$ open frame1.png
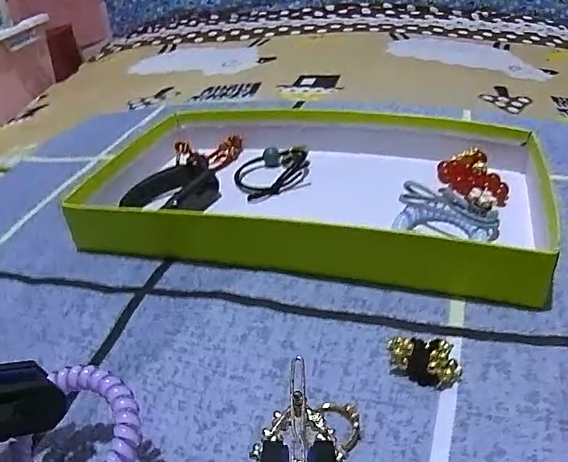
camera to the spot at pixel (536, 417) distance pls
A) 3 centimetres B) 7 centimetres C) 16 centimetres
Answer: C) 16 centimetres
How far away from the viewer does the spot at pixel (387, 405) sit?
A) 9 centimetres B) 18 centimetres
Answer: B) 18 centimetres
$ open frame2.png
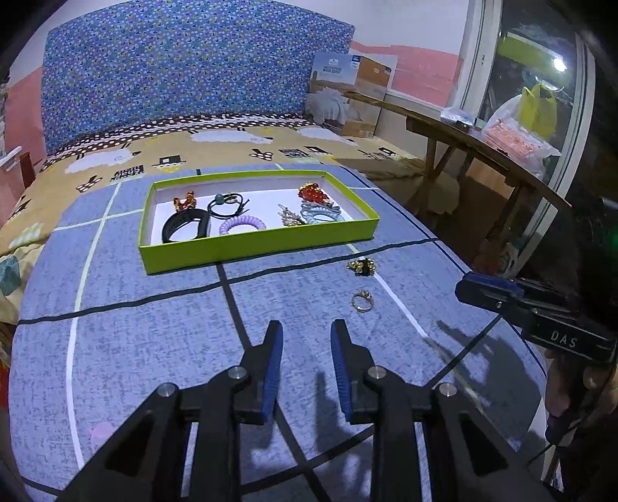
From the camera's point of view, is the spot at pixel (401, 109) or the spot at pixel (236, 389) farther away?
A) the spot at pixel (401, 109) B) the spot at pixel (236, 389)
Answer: A) the spot at pixel (401, 109)
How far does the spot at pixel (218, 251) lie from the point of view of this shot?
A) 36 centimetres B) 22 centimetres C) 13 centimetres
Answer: B) 22 centimetres
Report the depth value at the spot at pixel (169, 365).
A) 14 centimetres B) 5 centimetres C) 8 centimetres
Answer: A) 14 centimetres
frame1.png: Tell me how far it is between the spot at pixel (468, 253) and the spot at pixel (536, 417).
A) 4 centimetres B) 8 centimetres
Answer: B) 8 centimetres
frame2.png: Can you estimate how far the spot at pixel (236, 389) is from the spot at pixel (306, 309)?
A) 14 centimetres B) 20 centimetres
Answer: A) 14 centimetres
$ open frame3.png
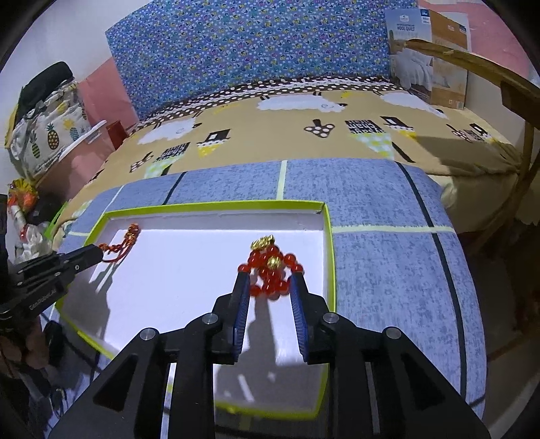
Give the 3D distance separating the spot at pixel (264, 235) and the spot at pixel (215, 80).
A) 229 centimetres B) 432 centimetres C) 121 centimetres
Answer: C) 121 centimetres
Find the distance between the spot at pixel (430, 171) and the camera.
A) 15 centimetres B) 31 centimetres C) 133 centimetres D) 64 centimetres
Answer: B) 31 centimetres
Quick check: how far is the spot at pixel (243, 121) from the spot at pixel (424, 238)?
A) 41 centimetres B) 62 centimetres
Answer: B) 62 centimetres
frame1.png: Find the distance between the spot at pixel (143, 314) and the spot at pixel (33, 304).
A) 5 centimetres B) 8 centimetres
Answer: B) 8 centimetres
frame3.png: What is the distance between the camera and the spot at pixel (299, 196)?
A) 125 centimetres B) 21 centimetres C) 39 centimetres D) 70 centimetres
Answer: B) 21 centimetres
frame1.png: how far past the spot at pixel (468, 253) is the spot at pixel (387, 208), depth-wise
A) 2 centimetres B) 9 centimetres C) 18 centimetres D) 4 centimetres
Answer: B) 9 centimetres
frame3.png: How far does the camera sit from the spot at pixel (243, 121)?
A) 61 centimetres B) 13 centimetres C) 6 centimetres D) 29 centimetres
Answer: A) 61 centimetres
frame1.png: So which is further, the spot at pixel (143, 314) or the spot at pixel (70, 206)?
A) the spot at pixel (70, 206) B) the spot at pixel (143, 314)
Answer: A) the spot at pixel (70, 206)
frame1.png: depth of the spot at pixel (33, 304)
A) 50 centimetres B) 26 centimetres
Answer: B) 26 centimetres
